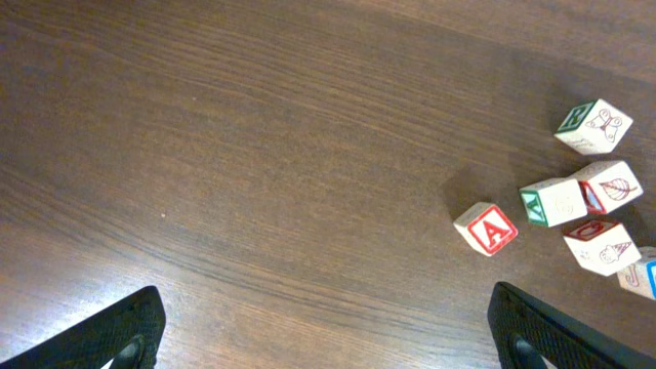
The horizontal and vertical correction to target the block seen at column 592, row 128 is 0.200 m right and 0.001 m up.
Projected onto the approach axis, the distance from the fingertips to the block seen at column 592, row 128 comes to 0.173 m.
